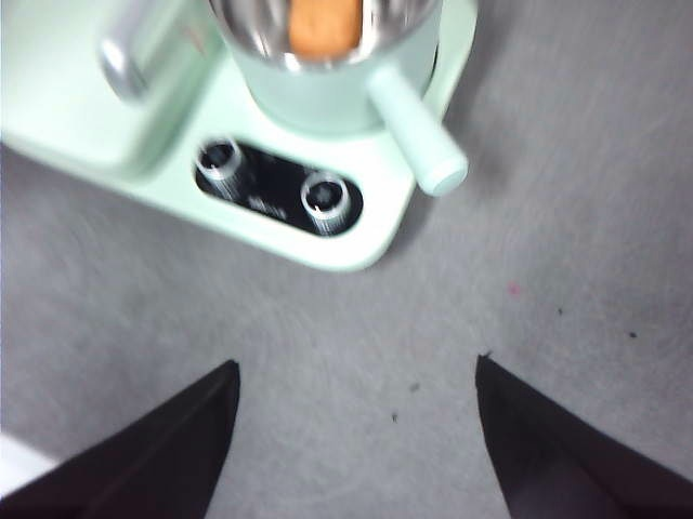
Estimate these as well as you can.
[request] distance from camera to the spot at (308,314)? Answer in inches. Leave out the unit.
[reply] 15.4
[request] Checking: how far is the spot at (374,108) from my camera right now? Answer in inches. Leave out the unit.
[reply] 13.3
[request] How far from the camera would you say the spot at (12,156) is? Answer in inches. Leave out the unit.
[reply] 18.2
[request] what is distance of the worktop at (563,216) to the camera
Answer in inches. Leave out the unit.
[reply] 15.6
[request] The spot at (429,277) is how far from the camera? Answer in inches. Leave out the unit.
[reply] 15.4
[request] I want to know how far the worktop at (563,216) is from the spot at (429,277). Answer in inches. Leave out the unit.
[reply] 4.7
